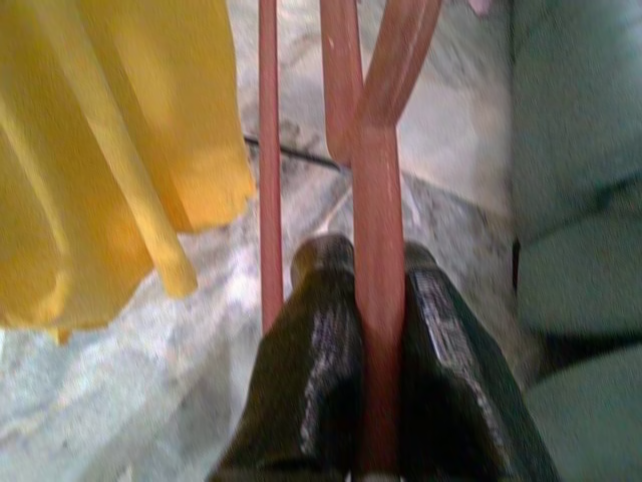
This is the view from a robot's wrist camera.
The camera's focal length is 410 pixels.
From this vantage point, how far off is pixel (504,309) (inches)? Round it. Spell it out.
thirty-four inches
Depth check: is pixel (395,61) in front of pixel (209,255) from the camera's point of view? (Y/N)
Y
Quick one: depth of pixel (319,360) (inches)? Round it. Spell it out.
two inches
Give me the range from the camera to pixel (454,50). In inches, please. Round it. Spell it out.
forty-four inches
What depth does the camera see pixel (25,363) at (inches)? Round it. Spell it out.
twenty-five inches
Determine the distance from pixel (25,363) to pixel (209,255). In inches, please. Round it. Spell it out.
thirteen inches
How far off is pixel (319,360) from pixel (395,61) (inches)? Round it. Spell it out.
two inches
